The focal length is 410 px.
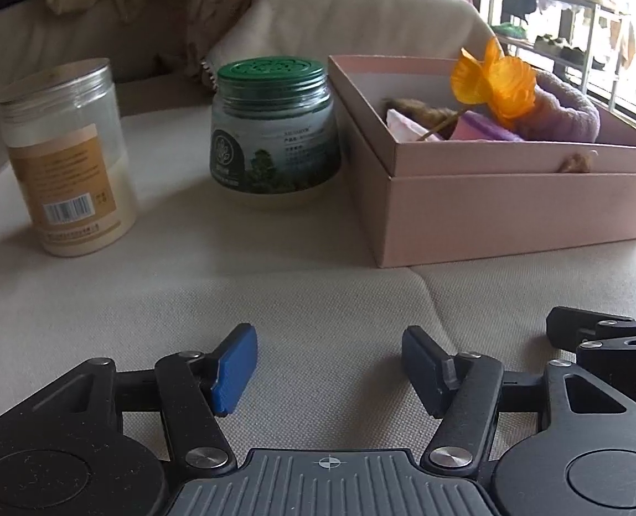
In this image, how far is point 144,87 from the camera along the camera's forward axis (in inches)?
28.72

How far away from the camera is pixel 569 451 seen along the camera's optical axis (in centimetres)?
5.6

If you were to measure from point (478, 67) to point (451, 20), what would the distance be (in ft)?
0.756

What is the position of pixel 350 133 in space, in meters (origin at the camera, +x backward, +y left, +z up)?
(-0.240, -0.019, 0.075)

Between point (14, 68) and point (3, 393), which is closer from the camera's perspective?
point (3, 393)

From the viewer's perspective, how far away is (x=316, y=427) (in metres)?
0.139

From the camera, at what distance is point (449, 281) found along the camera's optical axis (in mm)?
199

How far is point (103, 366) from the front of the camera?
3.55 inches

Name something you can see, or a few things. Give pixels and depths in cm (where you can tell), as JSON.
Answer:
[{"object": "green-lidded jar", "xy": [270, 127], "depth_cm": 21.5}, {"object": "clear canister", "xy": [67, 160]}]

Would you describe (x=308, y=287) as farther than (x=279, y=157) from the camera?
No

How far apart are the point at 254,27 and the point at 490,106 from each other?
252mm

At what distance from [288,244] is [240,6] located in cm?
51.8

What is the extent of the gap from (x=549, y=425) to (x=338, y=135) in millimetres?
212

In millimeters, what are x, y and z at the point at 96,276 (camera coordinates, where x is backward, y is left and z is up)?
(-202, 120, -11)

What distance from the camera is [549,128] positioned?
0.755 feet

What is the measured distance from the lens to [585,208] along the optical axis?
7.86 inches

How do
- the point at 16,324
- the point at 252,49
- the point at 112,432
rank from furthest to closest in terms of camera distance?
the point at 252,49 → the point at 16,324 → the point at 112,432

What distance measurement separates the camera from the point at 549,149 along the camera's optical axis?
176mm
